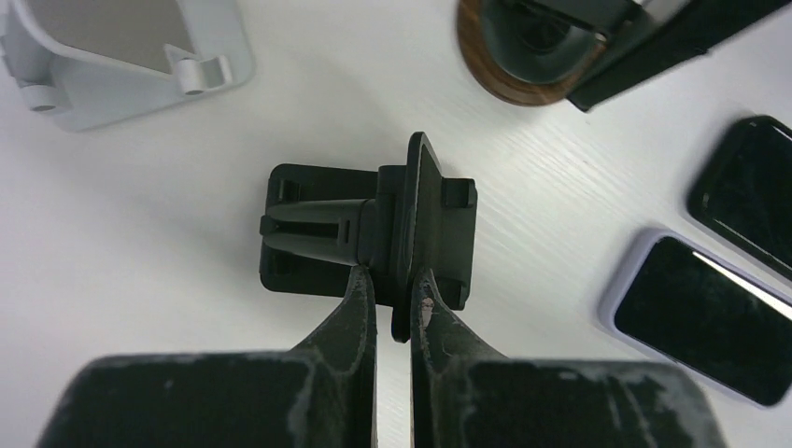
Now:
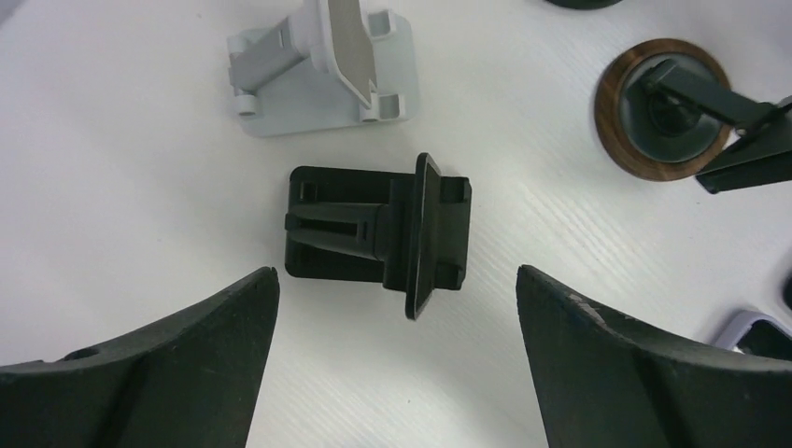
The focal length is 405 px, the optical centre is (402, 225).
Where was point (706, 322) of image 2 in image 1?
[611, 248]
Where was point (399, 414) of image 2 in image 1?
hidden
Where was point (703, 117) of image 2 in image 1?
[572, 27]
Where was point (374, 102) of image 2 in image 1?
[191, 70]
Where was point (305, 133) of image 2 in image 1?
[132, 118]
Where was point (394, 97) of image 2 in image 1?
[215, 61]
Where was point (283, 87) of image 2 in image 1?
[87, 69]
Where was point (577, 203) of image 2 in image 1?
[454, 146]
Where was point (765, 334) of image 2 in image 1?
[669, 250]
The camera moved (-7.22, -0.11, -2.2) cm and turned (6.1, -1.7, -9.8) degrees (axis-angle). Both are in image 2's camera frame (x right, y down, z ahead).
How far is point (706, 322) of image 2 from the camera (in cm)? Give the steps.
In image 1: (611, 248)
Lens distortion: small
Without the rotation = (611, 248) rotated by (-6.1, 1.7, 9.8) degrees = (619, 330)
Parallax in x = 619 - 706 = -87 px
Pixels from centre = 619 - 402 = 217 px
Depth = (focal length × move right - pixels from centre × move ahead) / parallax = (405 × (-7.22) - 217 × (-2.2)) / (-87) = (-2924.1 - (-477.4)) / (-87) = -2446.7 / (-87) = 28.1 cm
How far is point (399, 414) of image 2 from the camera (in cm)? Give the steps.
In image 1: hidden, so can't triangulate
Estimated depth ≈ 26.5 cm
